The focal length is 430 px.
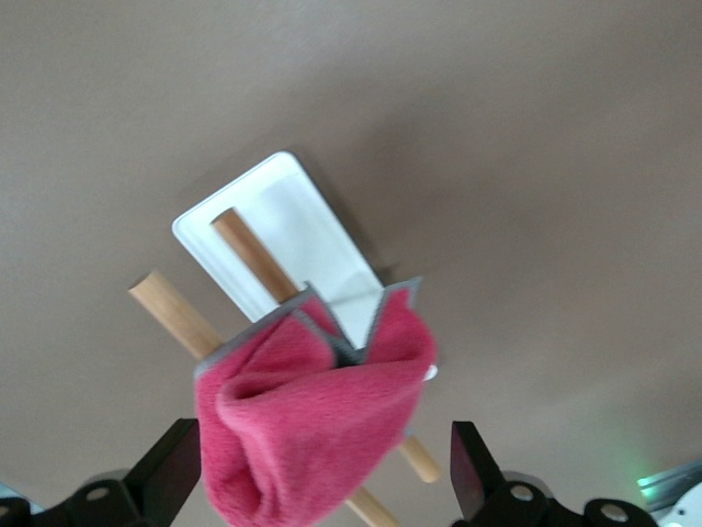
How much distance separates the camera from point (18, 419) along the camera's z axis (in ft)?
1.28

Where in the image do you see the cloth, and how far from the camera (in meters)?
(312, 423), 0.195 meters

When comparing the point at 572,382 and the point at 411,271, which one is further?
the point at 572,382

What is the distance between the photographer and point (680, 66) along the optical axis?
11.51 inches

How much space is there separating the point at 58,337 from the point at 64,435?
0.12 metres

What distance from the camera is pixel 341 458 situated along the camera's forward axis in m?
0.21

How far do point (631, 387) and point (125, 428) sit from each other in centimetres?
50.2

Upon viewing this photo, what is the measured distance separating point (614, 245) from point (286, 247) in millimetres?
270

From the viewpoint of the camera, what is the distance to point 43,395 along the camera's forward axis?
0.38m

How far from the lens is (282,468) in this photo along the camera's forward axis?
0.624 ft

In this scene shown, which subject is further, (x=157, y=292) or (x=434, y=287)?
(x=434, y=287)

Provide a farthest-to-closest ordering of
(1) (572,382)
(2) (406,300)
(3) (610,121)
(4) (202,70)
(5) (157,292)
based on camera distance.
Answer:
(1) (572,382)
(3) (610,121)
(4) (202,70)
(2) (406,300)
(5) (157,292)

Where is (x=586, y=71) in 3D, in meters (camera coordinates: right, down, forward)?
(0.159, -0.135, 0.290)

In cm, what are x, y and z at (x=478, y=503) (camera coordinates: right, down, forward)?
(3.4, 6.3, 11.4)

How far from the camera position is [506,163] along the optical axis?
31.5cm

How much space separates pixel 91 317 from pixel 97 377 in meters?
0.06

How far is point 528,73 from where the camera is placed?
0.29 meters

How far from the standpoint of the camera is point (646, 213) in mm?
341
